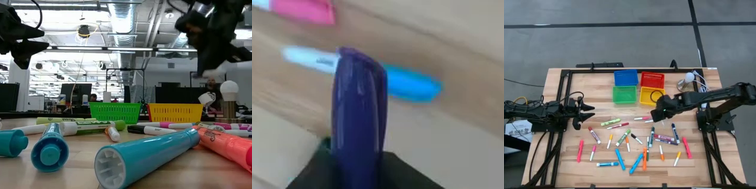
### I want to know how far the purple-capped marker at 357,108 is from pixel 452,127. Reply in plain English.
It comes to 12.7 cm.

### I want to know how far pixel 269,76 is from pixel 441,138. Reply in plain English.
It comes to 10.5 cm.

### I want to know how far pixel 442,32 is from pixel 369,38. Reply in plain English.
It comes to 3.8 cm.

